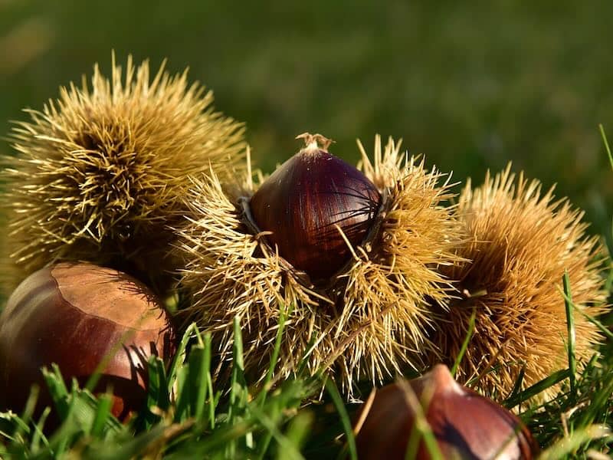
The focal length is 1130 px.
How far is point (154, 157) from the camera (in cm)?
28.3
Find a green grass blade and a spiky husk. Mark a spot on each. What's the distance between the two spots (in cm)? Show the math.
Green grass blade: at (571, 332), depth ≈ 25.7 cm
Spiky husk: at (353, 303), depth ≈ 25.5 cm
Offset in the image plane ≈ 5.0 cm
Depth offset = 25.7 − 25.5 = 0.2 cm
Distance = √(offset in the image plane² + depth offset²) = √(5.0² + 0.2²) = 5.0 cm
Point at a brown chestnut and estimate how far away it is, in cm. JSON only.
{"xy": [315, 208], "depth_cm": 25.7}
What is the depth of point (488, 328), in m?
0.264
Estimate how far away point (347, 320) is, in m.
0.256
